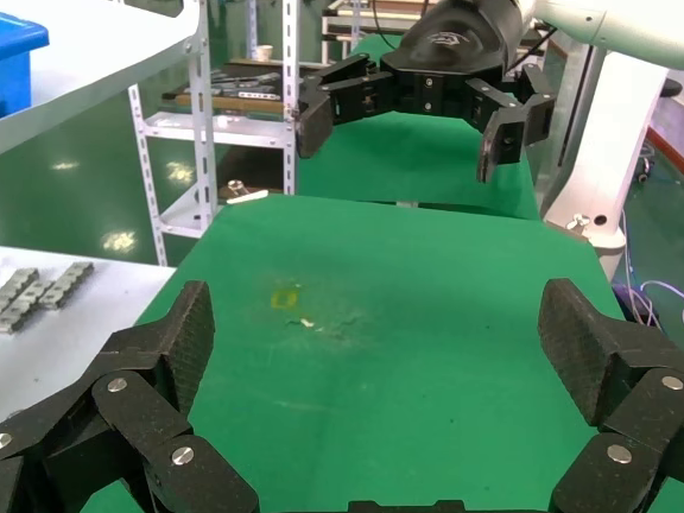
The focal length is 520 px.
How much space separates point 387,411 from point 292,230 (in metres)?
0.35

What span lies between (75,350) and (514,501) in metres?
0.58

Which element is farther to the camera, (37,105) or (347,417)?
(347,417)

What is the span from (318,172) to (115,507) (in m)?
1.02

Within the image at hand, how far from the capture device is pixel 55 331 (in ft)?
2.39

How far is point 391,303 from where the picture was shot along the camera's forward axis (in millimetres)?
657

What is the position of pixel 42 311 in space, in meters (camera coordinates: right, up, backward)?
(-0.449, -0.083, -0.765)

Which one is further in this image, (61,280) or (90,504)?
(61,280)

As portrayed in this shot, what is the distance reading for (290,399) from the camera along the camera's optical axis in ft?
1.71

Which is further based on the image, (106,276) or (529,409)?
(106,276)

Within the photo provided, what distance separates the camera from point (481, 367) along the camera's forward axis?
1.880ft

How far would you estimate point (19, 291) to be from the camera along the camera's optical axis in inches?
30.64

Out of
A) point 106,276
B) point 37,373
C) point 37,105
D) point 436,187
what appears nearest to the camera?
point 37,105

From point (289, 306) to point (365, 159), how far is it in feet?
2.43

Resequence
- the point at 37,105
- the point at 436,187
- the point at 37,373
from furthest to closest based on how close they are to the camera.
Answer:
the point at 436,187, the point at 37,373, the point at 37,105

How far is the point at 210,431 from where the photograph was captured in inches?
19.09

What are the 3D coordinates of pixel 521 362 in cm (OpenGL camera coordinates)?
(20.3, -12.0, -58.3)

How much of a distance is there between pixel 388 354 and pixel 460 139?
802 millimetres

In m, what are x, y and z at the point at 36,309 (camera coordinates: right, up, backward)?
(-0.459, -0.080, -0.767)

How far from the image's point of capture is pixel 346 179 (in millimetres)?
1337

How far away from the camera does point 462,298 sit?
672 millimetres

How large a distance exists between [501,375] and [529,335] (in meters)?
0.08

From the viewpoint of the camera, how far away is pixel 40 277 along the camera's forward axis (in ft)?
2.69
